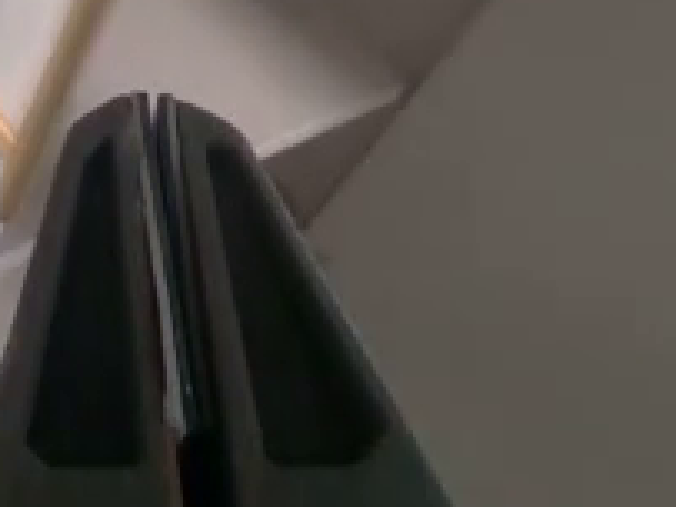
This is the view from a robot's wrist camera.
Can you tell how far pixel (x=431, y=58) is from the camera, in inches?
29.5

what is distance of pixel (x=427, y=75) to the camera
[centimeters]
75.3

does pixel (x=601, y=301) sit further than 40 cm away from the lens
yep

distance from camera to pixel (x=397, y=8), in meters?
0.748

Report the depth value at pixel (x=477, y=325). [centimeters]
82.8

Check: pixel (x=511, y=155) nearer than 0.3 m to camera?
nope

